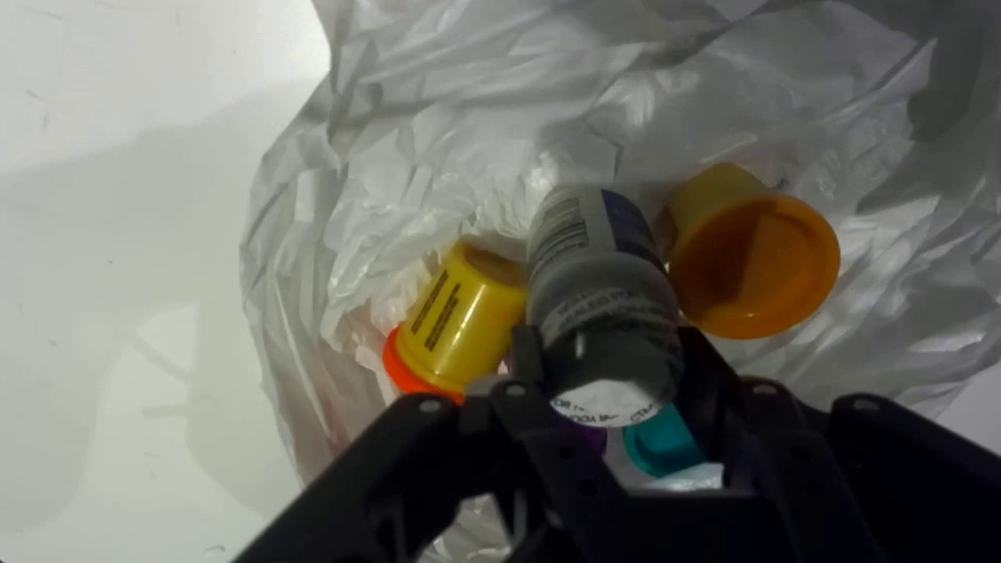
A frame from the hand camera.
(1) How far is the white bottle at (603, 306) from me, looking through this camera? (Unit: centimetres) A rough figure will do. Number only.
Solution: 15
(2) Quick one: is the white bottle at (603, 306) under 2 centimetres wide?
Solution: no
